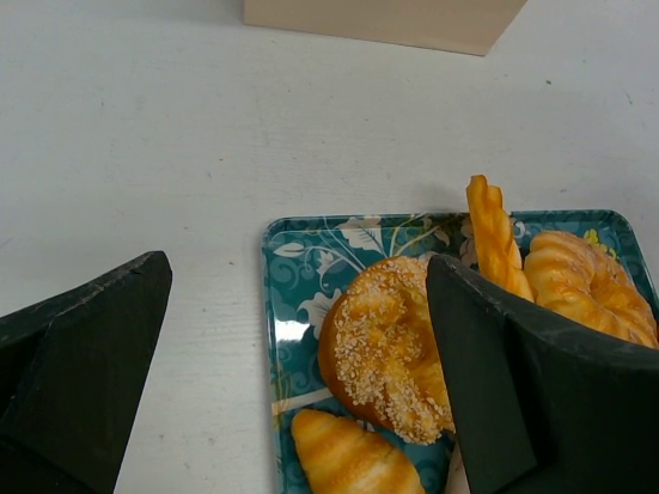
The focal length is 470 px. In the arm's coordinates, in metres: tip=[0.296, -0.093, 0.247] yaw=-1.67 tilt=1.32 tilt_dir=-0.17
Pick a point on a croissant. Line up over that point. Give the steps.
Croissant: pixel (347, 458)
Going straight down, the gripper lands at: (231, 355)
Gap right in the picture ≈ 0.077 m
Gap up in the picture ≈ -0.069 m
Picture right, in the arm's axes = (cos(yaw), sin(yaw)) = (cos(-1.67), sin(-1.67)) = (-0.099, -0.995)
Picture up, in the arm's axes = (-sin(yaw), cos(yaw)) = (0.995, -0.099)
Move = gap right × picture right + gap up × picture up = 0.077 × (-0.099, -0.995) + (-0.069) × (0.995, -0.099) = (-0.076, -0.070) m
New position = tip + move = (0.296, -0.093) + (-0.076, -0.070) = (0.220, -0.163) m
Length of the move = √((-0.076)² + (-0.070)²) = 0.103 m
Lined up to begin with (within 0.02 m)? 0.103 ≥ 0.02, so no
